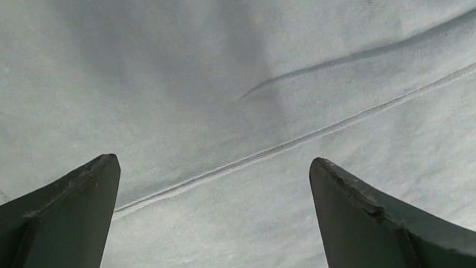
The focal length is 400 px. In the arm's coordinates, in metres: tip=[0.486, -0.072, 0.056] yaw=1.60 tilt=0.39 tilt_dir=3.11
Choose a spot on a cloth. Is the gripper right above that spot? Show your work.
Cloth: pixel (220, 28)
Where the gripper would land: (212, 115)
Offset right in the image ~ 0.003 m
Offset up in the image ~ 0.041 m
Image right, in the arm's axes = (cos(yaw), sin(yaw)) = (cos(1.60), sin(1.60)) = (-0.029, 1.000)
Image up, in the arm's axes = (-sin(yaw), cos(yaw)) = (-1.000, -0.029)
Move = offset right * image right + offset up * image up = 0.003 * (-0.029, 1.000) + 0.041 * (-1.000, -0.029) = (-0.041, 0.002) m
Target = tip + move = (0.486, -0.072) + (-0.041, 0.002) = (0.445, -0.070) m
Length of the move = sqrt((-0.041)**2 + 0.002**2) = 0.041 m
Lined up (within 0.02 m)? 0.041 >= 0.02, so no
